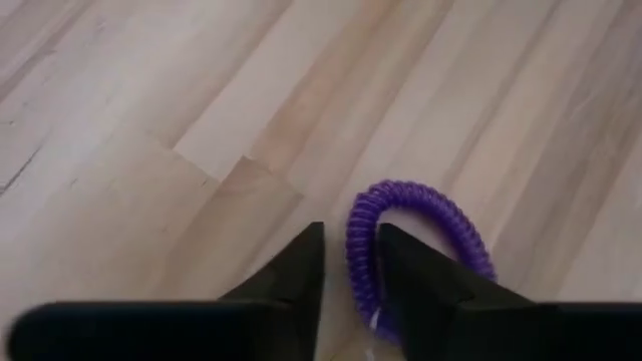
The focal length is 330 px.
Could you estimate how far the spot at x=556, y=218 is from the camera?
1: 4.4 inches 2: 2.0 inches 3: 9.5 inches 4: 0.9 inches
1
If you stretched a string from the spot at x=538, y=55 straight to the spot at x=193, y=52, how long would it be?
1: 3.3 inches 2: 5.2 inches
2
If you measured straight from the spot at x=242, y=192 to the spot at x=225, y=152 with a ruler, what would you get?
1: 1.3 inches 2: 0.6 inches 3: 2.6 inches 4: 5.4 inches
2
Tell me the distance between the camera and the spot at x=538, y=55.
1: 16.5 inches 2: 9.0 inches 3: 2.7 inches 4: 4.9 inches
4
